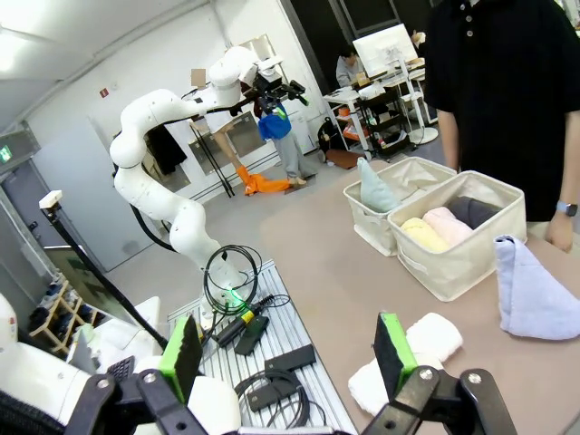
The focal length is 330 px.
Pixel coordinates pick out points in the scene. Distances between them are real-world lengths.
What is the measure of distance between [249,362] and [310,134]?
412.0 cm

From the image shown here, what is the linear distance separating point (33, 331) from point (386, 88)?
3.99 meters

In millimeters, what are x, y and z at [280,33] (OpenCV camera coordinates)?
(-144, -2638, 4032)

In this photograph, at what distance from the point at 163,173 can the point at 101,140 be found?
0.94 meters

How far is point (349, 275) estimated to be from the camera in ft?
2.80

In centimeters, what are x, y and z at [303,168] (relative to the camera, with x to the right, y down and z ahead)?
(15.5, -71.0, 410.5)

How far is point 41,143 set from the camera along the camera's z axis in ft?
10.95

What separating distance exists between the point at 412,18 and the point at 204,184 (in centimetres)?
442.0

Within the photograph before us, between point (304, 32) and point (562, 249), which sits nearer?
point (562, 249)

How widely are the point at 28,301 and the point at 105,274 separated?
1.91 metres

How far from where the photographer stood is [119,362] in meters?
1.03

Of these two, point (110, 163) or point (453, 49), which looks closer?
point (453, 49)

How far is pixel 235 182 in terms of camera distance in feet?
14.55

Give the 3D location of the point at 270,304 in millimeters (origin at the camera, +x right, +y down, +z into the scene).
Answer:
(-70, 275, 1111)

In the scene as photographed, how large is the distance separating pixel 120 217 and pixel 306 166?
8.425 feet

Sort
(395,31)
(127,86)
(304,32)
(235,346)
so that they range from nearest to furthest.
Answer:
(235,346) < (395,31) < (127,86) < (304,32)

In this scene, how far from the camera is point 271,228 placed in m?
1.24

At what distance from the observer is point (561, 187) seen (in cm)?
63.0

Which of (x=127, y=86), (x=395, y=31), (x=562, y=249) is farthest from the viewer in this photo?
(x=127, y=86)

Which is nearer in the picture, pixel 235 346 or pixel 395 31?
pixel 235 346

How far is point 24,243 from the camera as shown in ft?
8.62

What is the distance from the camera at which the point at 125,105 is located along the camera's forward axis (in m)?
3.63

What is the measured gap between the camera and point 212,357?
1.00 m
